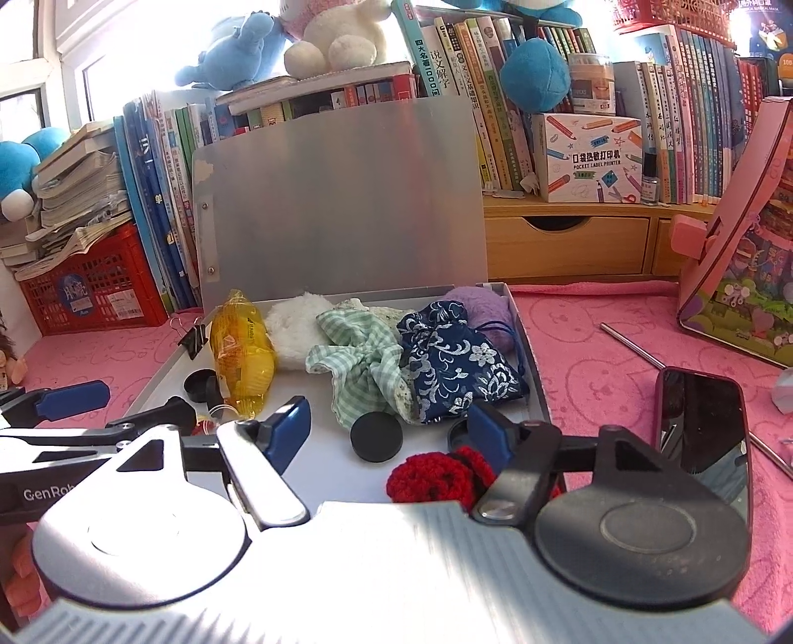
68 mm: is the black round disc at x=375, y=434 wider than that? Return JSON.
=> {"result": false}
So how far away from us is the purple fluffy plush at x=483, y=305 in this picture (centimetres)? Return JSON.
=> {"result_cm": 29.4}
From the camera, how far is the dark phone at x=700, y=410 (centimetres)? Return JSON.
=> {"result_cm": 18.3}
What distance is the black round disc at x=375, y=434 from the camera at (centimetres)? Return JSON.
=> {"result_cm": 22.6}
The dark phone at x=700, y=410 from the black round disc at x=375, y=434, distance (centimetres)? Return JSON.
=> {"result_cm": 22.9}
